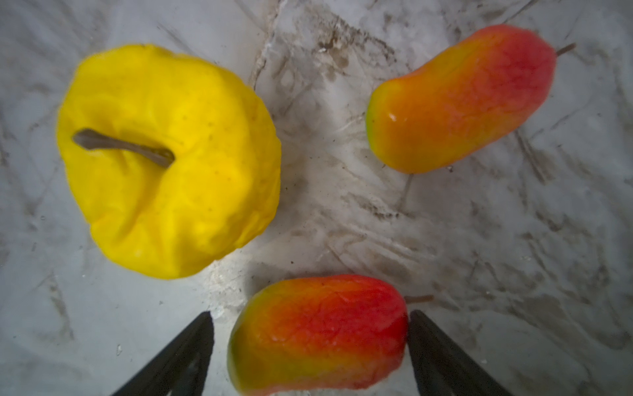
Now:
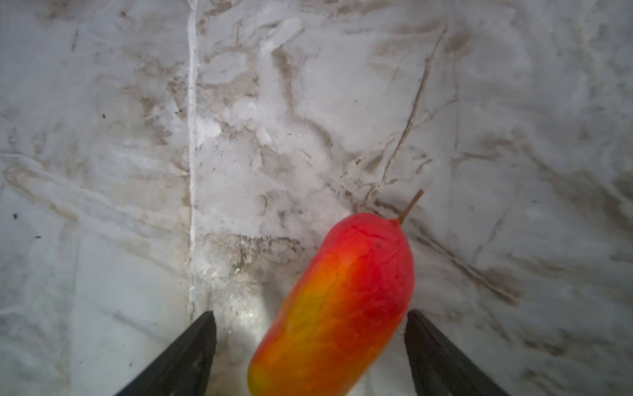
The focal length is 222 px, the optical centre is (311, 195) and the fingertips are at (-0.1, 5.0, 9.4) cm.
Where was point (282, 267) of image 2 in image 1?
[369, 68]
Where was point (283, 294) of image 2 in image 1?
[360, 91]
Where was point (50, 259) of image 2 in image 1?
out of view
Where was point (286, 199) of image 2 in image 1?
[399, 5]
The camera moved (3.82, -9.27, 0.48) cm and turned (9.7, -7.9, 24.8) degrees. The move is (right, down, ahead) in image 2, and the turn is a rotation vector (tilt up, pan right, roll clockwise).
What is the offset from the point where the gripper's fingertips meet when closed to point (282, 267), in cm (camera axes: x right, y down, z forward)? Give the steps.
Match in image 1: (369, 68)
Lens distortion: small
Without the rotation = (369, 68) rotated by (-9.7, 7.9, -24.8) degrees = (347, 93)
Disparity in y = 93 - 267 = -174 px
Pixels from centre = 93 - 195 = -102 px
Depth = (focal length * move down - pixels from centre * move ahead) / disparity = (222 * (-9.27) - (-102) * 0.48) / (-174) = (-2057.94 - (-48.96)) / (-174) = -2008.98 / (-174) = 11.5 cm
Right of the camera: about -1.5 cm
Down from the camera: about 3.5 cm
From the fingertips = (right, down, depth) - fingertips = (-1.5, 3.5, 11.5) - (-0.1, 5.0, 9.4) = (-1.4, -1.5, 2.1) cm
Between the fingers? no
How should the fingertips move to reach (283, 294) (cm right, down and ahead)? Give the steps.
Match in image 1: (360, 91)
Lens distortion: small
Without the rotation = (360, 91) rotated by (-9.7, 7.9, -24.8) degrees = (349, 114)
Disparity in y = 114 - 294 = -180 px
Pixels from centre = 114 - 195 = -81 px
Depth = (focal length * move down - pixels from centre * move ahead) / disparity = (222 * (-9.27) - (-81) * 0.48) / (-180) = (-2057.94 - (-38.88)) / (-180) = -2019.06 / (-180) = 11.2 cm
Right of the camera: about -1.5 cm
Down from the camera: about 4.7 cm
From the fingertips = (right, down, depth) - fingertips = (-1.5, 4.7, 11.2) - (-0.1, 5.0, 9.4) = (-1.4, -0.3, 1.8) cm
Between the fingers? no
